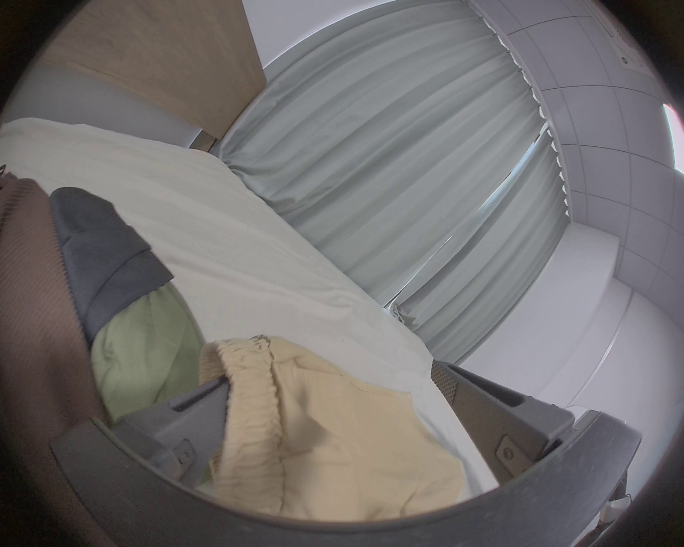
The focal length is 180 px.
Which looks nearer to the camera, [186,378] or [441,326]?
[186,378]

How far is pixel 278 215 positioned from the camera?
90.3 cm

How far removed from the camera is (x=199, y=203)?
322 millimetres

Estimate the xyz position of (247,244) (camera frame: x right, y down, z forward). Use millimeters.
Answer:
(-210, -65, 381)

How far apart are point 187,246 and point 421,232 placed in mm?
1187

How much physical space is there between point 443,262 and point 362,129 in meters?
1.020

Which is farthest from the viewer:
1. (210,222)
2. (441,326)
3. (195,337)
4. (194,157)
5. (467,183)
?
(441,326)

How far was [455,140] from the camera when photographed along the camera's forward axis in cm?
90.1

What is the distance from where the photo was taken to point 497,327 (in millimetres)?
1626

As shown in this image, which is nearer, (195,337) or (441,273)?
(195,337)

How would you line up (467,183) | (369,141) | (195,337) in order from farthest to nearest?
(467,183) > (369,141) > (195,337)

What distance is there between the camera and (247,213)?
53.9 cm

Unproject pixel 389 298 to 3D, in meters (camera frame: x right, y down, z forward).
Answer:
(0.342, 0.184, 1.294)

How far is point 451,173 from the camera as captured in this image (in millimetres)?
989

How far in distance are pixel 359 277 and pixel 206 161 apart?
102.7 centimetres

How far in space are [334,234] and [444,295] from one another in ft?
3.233

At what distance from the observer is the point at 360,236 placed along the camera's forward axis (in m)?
1.081

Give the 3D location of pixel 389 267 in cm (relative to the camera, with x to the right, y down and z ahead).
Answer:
(31.2, -4.0, 119.6)

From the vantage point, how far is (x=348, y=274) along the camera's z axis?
3.852 feet

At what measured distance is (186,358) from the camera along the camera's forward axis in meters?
0.098

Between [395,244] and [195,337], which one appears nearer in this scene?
[195,337]

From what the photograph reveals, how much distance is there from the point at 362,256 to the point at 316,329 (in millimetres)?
834

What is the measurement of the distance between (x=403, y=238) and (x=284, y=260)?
855 mm
